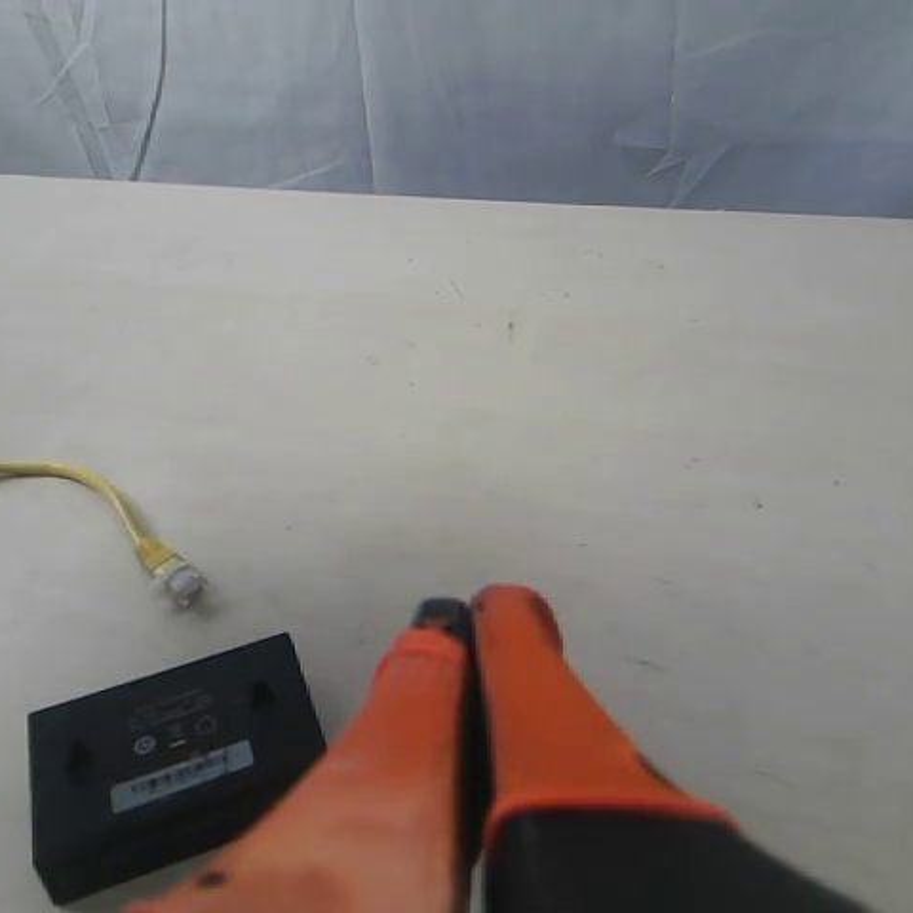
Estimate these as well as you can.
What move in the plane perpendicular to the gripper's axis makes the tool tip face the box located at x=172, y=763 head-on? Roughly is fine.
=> left by 87 millimeters / down by 121 millimeters
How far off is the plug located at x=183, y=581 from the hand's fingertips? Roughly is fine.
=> 273 millimeters
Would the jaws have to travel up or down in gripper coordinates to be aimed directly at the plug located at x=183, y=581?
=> down
